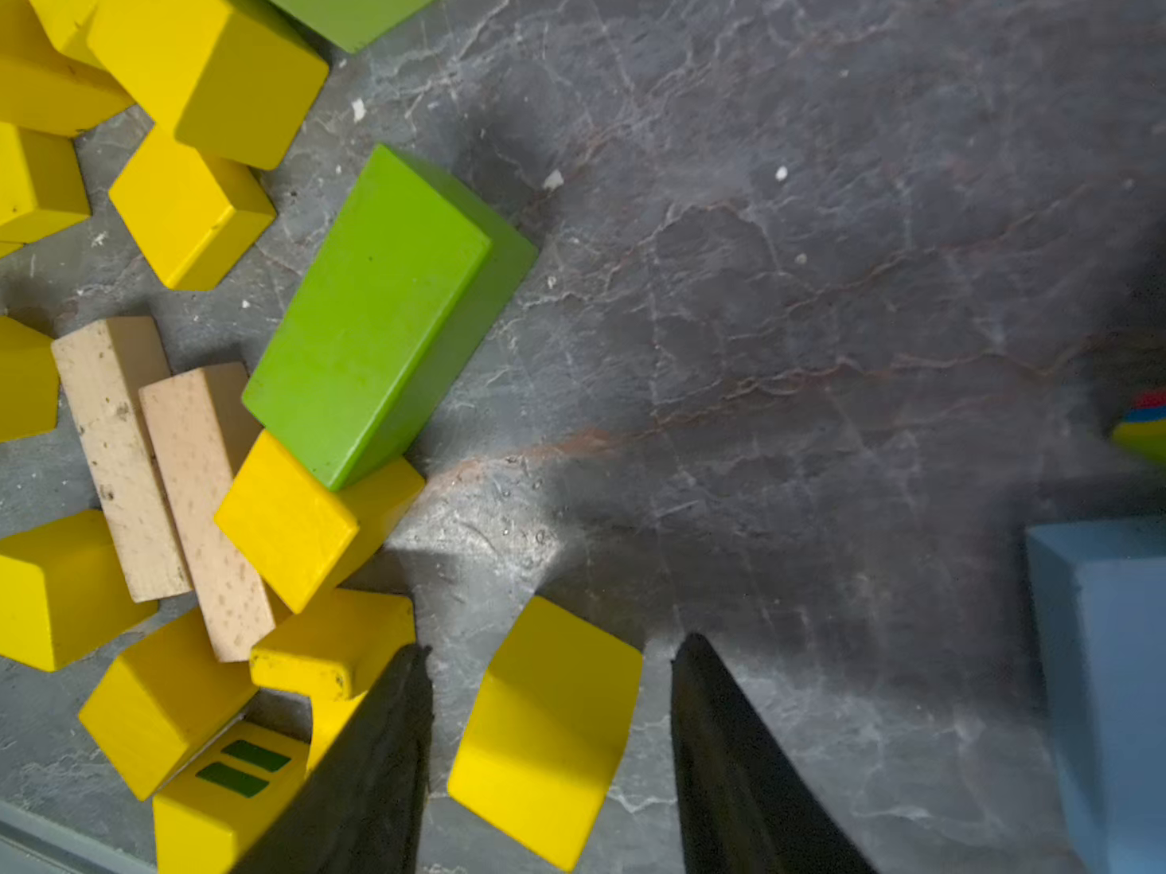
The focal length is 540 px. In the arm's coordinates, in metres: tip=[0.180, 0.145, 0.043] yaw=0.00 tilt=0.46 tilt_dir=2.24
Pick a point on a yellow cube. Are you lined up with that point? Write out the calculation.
Yellow cube: pixel (550, 723)
Where the gripper would land: (593, 587)
Offset right in the image ≈ -0.002 m
Offset up in the image ≈ -0.013 m
Image right, in the arm's axes = (cos(yaw), sin(yaw)) = (cos(0.00), sin(0.00)) = (1.000, 0.000)
Image up, in the arm's axes = (-sin(yaw), cos(yaw)) = (0.000, 1.000)
Move = offset right × image right + offset up × image up = -0.002 × (1.000, 0.000) + (-0.013) × (0.000, 1.000) = (-0.002, -0.013) m
Target = tip + move = (0.180, 0.145) + (-0.002, -0.013) = (0.178, 0.132) m
Distance to move = √((-0.002)² + (-0.013)²) = 0.013 m
Lined up (within 0.02 m)? 0.013 < 0.02, so yes
